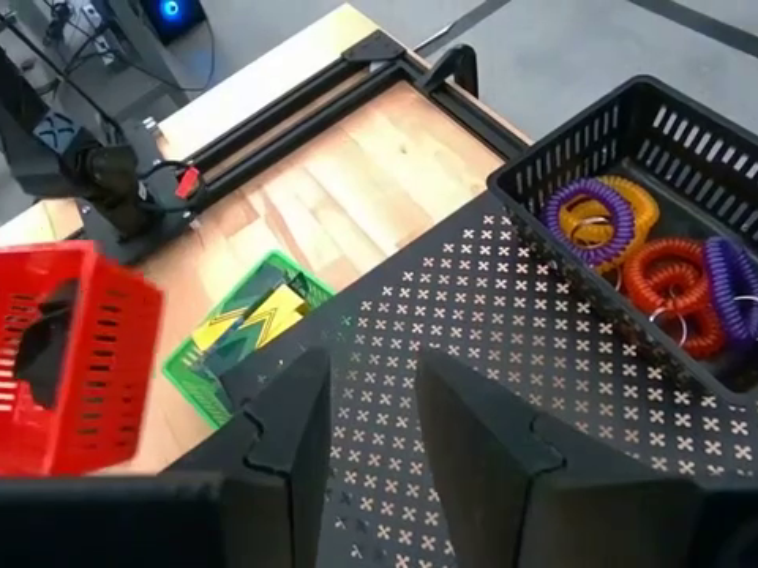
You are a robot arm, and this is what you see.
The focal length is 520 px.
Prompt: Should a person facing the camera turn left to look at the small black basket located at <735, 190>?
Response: yes

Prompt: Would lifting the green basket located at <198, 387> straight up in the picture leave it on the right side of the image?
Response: no

